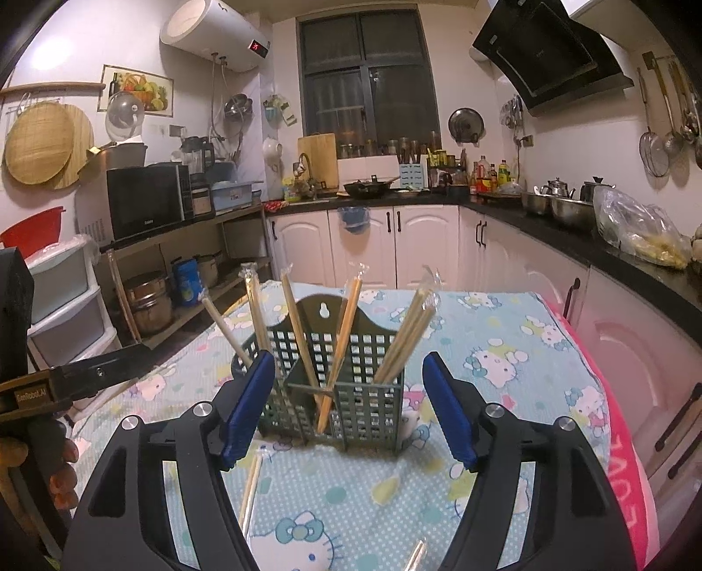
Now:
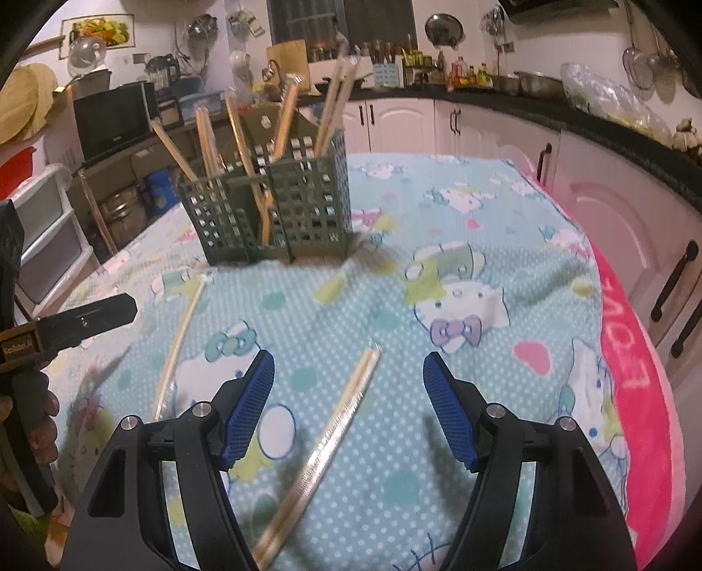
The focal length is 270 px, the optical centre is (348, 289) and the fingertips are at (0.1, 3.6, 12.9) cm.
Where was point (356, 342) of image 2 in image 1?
[408, 536]
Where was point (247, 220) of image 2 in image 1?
[305, 414]
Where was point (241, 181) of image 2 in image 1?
[304, 388]
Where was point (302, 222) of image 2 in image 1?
[361, 426]
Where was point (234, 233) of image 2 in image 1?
[291, 421]
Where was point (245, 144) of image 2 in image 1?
[302, 334]
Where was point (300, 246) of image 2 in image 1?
[356, 440]
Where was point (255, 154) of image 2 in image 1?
[311, 341]
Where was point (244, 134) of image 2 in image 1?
[301, 320]
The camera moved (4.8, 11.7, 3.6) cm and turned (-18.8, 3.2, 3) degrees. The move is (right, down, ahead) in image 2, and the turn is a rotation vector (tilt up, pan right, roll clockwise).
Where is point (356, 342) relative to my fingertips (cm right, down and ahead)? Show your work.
Same point in image 1: (408, 536)
Lens distortion: too large to triangulate
Estimated depth ≈ 19.2 cm
Right of the camera = (x - centre x) · depth / focal length = (356 - 348) · 19.2 / 270 = 0.6 cm
Down from the camera = (y - centre y) · depth / focal length = (342 - 289) · 19.2 / 270 = 3.8 cm
From the fingertips = (right, down, depth) - fingertips = (0.6, 3.8, 19.2) - (0.1, 3.6, 12.9) = (0.5, 0.2, 6.3) cm
Between the fingers? no
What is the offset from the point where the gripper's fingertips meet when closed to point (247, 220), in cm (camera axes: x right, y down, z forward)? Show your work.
Same point in image 1: (305, 414)
Lens distortion: too large to triangulate
Estimated depth ≈ 25.9 cm
Right of the camera ≈ -10.5 cm
Down from the camera ≈ -7.1 cm
From the fingertips = (right, down, depth) - fingertips = (-10.5, -7.1, 25.9) - (0.1, 3.6, 12.9) = (-10.6, -10.7, 13.0) cm
Between the fingers? no
